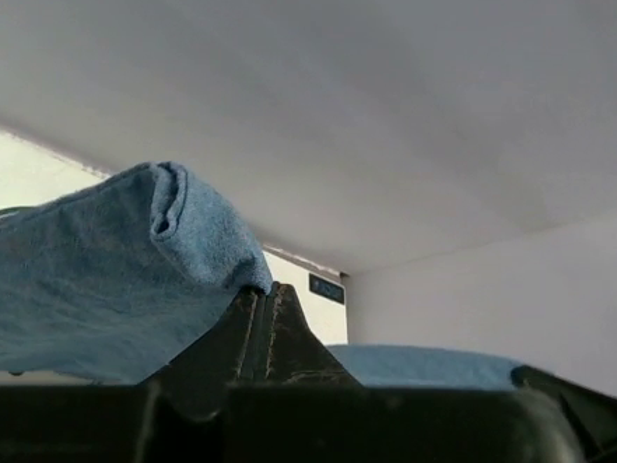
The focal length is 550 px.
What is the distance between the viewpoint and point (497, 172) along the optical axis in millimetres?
707

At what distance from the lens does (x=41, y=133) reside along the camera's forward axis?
57.9 centimetres

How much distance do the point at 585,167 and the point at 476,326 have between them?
32.2 centimetres

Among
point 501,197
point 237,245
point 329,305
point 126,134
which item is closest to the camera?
point 237,245

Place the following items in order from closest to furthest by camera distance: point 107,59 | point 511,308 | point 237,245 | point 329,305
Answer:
point 237,245 → point 107,59 → point 511,308 → point 329,305

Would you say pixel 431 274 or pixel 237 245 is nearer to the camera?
pixel 237 245

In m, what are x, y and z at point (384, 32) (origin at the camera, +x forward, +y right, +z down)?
(0.469, 0.064, -0.169)

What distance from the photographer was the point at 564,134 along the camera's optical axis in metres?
0.63

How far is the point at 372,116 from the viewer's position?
582 millimetres

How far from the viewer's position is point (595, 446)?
415 millimetres

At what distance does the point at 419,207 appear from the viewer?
2.610ft

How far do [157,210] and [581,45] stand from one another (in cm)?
48.2

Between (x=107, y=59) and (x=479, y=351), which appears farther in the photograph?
(x=479, y=351)

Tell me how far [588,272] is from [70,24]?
762 mm

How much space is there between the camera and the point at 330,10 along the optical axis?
1.450ft

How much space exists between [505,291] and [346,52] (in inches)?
21.92

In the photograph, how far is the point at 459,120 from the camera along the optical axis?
59.4 cm

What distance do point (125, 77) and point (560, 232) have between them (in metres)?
0.69

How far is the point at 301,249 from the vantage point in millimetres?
925

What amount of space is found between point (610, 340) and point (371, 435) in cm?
87.8

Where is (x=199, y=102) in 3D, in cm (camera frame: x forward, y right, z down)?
(54.6, -10.9, -12.9)

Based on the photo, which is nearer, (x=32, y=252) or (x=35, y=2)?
(x=32, y=252)

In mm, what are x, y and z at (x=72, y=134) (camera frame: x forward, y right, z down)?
(585, -256, -105)
